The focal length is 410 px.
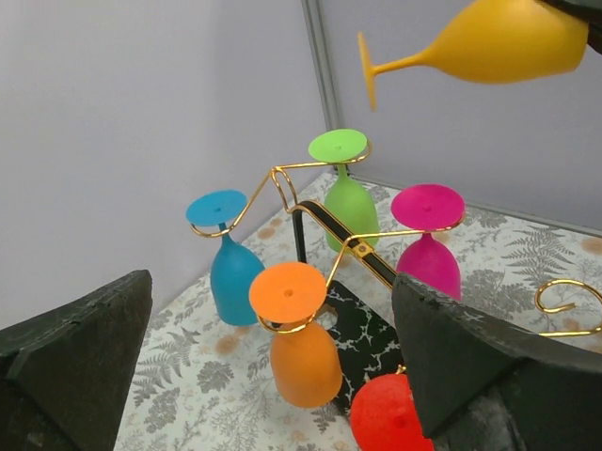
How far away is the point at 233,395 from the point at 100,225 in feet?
1.132

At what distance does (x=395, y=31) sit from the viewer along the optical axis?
0.786 meters

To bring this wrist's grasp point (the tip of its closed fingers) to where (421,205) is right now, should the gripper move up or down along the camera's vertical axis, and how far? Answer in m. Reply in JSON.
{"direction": "up", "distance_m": 0.043}

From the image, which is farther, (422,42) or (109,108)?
(422,42)

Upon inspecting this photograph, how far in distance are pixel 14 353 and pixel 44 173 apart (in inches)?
23.11

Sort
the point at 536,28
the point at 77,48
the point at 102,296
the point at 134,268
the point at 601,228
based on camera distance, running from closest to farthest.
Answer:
1. the point at 102,296
2. the point at 536,28
3. the point at 77,48
4. the point at 134,268
5. the point at 601,228

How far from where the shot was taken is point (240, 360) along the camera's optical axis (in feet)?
2.122

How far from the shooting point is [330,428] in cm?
53.2

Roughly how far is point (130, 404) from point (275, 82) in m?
0.664

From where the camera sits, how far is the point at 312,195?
974 mm

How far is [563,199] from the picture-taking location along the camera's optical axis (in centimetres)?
77.4

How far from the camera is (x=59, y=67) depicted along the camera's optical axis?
53.6 centimetres

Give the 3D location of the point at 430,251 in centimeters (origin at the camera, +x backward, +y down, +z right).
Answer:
(-49.3, 3.1, 15.3)

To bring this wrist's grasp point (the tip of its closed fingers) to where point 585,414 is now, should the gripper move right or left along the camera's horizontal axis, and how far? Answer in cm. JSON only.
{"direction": "right", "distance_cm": 5.3}

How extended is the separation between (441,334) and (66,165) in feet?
2.026

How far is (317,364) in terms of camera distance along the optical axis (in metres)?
0.433

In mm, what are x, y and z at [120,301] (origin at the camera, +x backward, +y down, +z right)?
(-118, 23, -54)

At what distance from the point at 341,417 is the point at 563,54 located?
470 mm

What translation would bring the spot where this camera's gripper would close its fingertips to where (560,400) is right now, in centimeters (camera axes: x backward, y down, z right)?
(8.5, 0.7, 5.2)

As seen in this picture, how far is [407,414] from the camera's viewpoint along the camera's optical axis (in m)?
0.313

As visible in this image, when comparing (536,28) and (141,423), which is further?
(141,423)

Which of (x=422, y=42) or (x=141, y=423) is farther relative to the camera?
(x=422, y=42)

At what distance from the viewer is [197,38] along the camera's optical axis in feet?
2.248

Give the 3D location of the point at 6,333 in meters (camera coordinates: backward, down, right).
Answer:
(-0.084, 0.024, -0.065)

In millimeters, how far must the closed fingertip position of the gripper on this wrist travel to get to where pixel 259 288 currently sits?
253

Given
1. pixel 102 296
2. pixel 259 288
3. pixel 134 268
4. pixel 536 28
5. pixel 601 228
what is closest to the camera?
pixel 102 296

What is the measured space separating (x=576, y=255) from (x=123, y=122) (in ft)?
2.475
